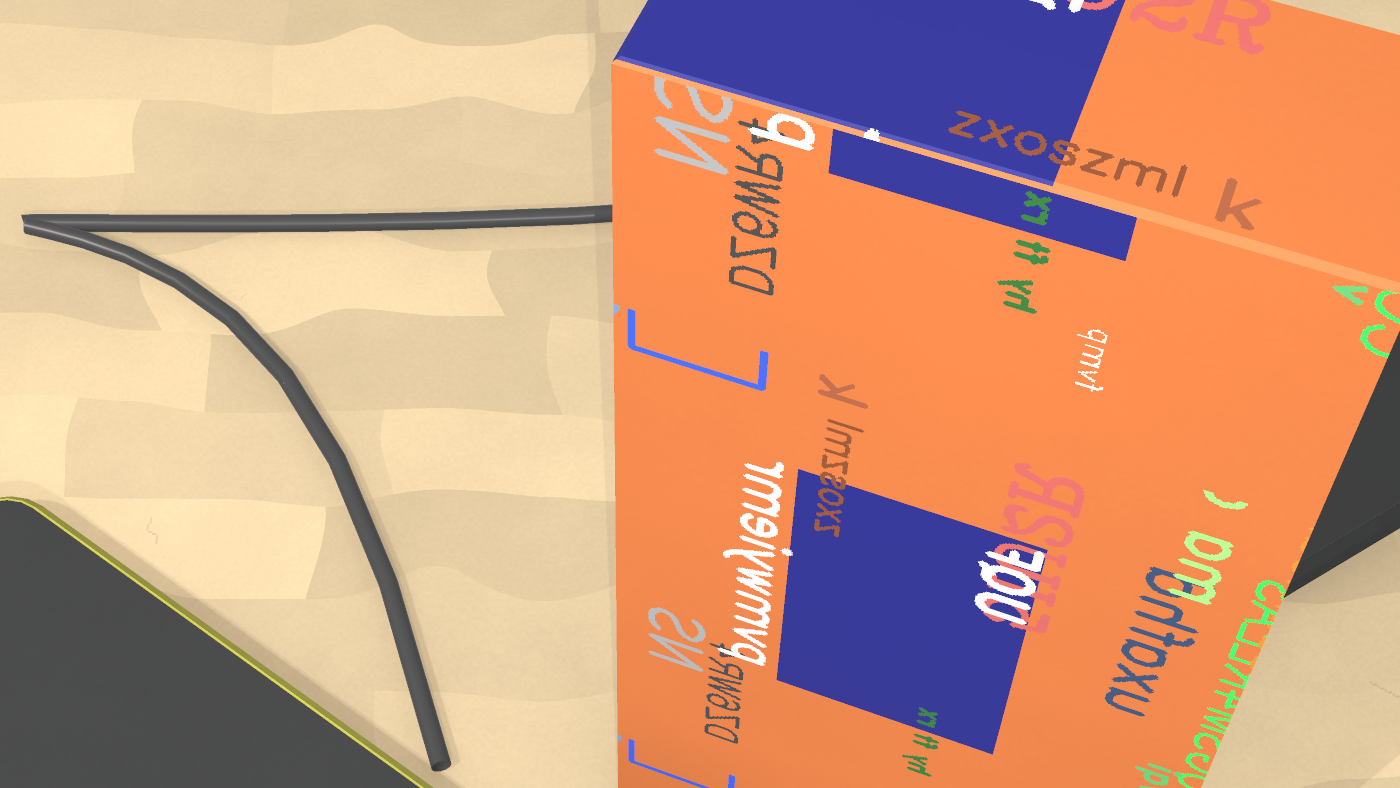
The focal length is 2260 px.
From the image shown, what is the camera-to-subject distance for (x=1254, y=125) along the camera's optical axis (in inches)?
9.46

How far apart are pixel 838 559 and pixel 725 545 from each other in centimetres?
1.7

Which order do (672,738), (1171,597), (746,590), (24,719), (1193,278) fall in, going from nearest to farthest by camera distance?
1. (1193,278)
2. (1171,597)
3. (746,590)
4. (672,738)
5. (24,719)

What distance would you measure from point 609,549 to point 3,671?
109mm

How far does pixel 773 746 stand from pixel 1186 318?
5.12 inches

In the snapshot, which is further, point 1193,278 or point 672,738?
point 672,738

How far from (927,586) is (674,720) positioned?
6.9 cm

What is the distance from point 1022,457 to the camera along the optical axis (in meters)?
0.27

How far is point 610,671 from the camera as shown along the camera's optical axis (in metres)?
0.40

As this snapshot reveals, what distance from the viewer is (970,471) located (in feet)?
0.91

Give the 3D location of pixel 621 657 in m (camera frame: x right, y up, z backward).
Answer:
(-0.012, -0.040, -0.345)

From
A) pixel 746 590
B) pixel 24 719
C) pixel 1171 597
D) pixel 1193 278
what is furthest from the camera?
pixel 24 719

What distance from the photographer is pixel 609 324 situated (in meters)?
0.45

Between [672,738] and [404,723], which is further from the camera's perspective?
[404,723]

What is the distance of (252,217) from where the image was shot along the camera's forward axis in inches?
18.15

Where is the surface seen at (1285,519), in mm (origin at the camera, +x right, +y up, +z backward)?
(68, -15, -261)

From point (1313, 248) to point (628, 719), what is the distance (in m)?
0.16

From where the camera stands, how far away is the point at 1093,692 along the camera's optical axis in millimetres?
304

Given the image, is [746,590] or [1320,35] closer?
[1320,35]

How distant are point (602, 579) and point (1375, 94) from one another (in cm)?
20.5

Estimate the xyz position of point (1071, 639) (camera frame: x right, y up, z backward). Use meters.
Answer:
(0.049, -0.032, -0.296)

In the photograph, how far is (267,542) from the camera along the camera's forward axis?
0.42m

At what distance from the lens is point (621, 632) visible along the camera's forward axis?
13.34 inches
